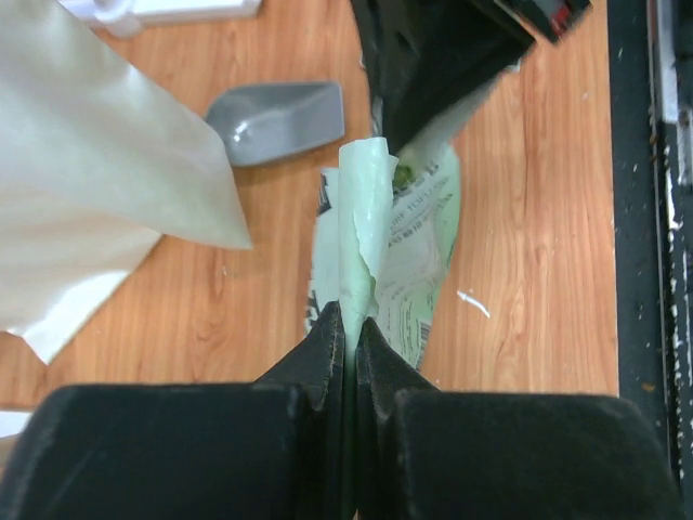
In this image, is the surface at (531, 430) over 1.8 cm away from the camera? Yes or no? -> Yes.
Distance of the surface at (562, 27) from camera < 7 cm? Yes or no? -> No.
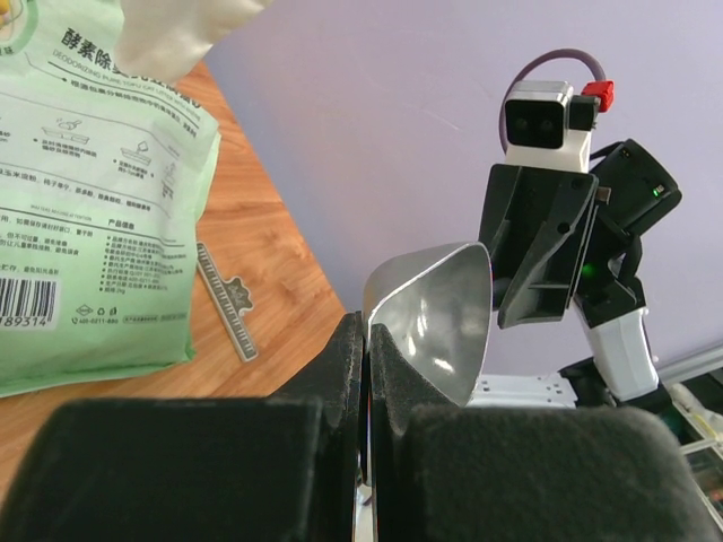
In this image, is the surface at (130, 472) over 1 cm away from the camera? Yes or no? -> Yes.
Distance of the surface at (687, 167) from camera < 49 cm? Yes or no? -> No.
